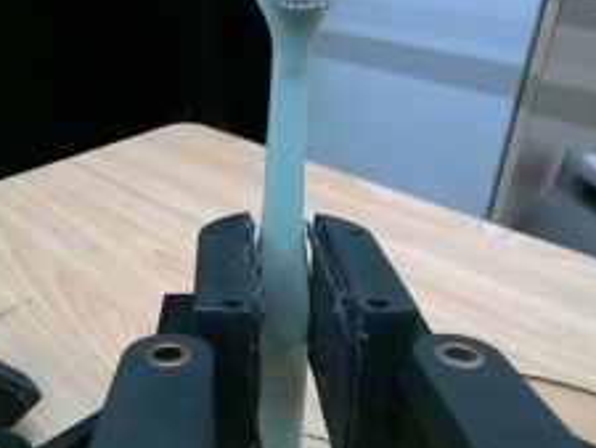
Input: Measure the straight-line distance from point (197, 414) to point (393, 231).
a. 23.7 centimetres b. 50.5 centimetres c. 16.2 centimetres d. 34.6 centimetres
Output: d
Input: I'd like to know the distance between point (1, 345) and point (125, 332).
a. 6.0 centimetres b. 11.9 centimetres c. 8.5 centimetres d. 16.8 centimetres
Output: a
Input: Calculate the distance from point (186, 414) to point (46, 107).
a. 75.9 centimetres b. 158.2 centimetres
Output: b
Input: What's the distance from my viewpoint to point (197, 414)?
a. 3.4 centimetres b. 6.0 centimetres
Output: b
Input: Which has more distance from the camera: point (46, 107) or point (393, 231)?
a. point (46, 107) b. point (393, 231)
Output: a
Input: Need depth of point (125, 332) from the camera.
a. 54.7 centimetres b. 27.8 centimetres
Output: b
Input: How far back from the lens is point (186, 414)?
a. 4.2 centimetres b. 6.0 centimetres
Output: b
